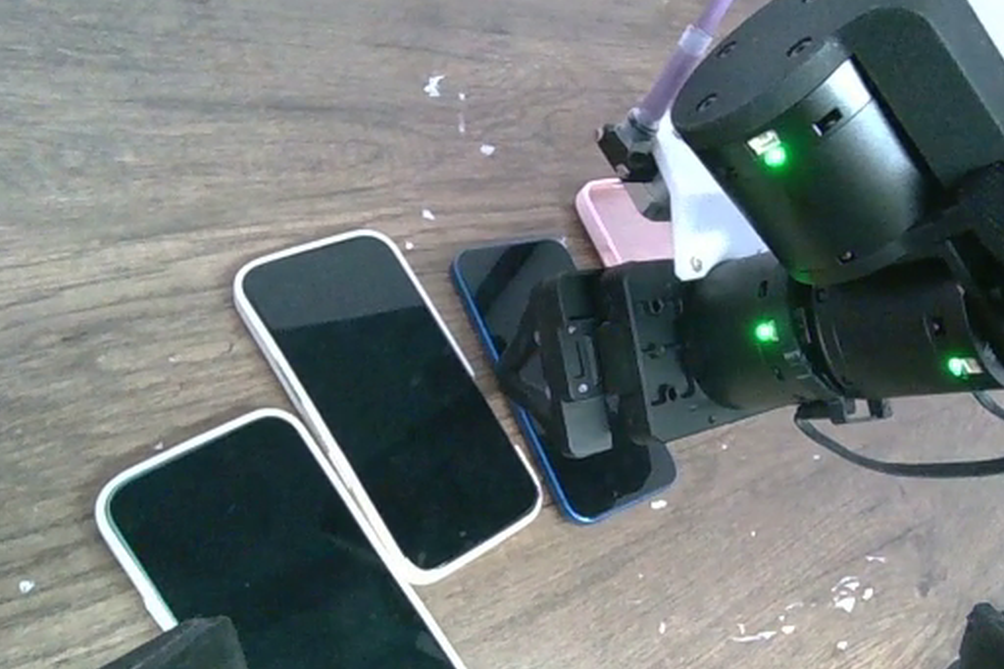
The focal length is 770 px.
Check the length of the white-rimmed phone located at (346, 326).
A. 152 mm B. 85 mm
A
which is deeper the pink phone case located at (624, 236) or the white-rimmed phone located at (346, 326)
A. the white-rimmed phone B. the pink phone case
B
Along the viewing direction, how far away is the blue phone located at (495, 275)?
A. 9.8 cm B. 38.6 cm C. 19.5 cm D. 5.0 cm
B
